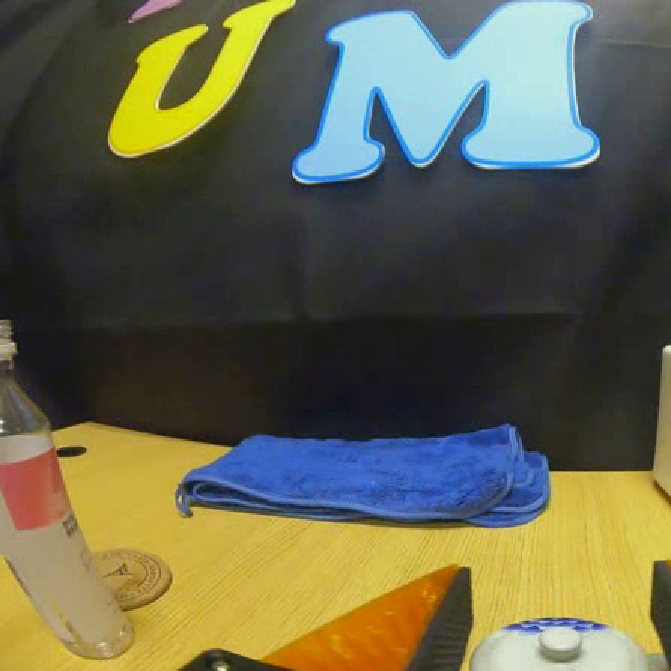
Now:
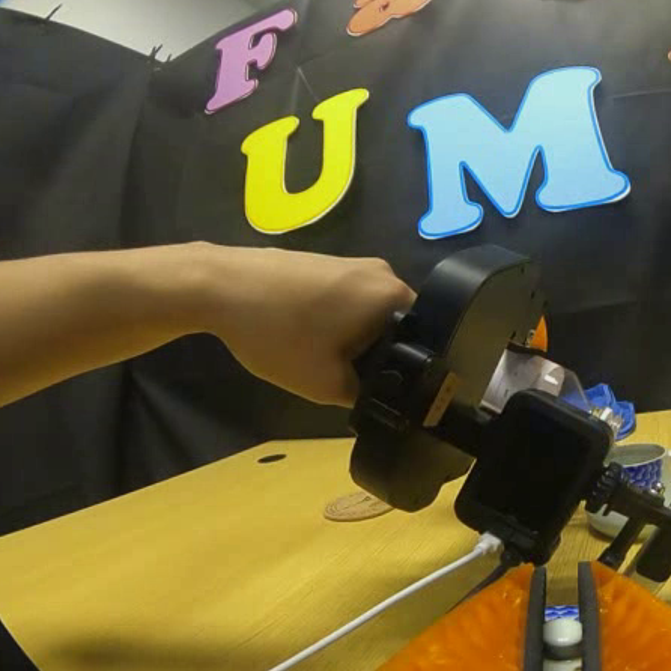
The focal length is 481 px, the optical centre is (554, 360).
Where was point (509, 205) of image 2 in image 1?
[422, 150]
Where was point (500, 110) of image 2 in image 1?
[447, 33]
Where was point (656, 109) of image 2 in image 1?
[655, 67]
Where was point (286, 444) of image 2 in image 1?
[95, 432]
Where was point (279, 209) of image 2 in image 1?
[142, 128]
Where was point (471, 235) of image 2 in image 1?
[361, 184]
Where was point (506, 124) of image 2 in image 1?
[449, 49]
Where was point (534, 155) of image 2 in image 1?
[475, 91]
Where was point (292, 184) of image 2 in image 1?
[167, 99]
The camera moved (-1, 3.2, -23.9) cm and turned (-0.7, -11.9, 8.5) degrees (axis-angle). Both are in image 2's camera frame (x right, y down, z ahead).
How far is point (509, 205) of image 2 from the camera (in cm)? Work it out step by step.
Match in image 1: (422, 150)
Lens distortion: too large to triangulate
Depth ≈ 73.6 cm
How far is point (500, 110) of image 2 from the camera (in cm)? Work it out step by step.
Match in image 1: (447, 33)
Lens distortion: too large to triangulate
Depth ≈ 73.0 cm
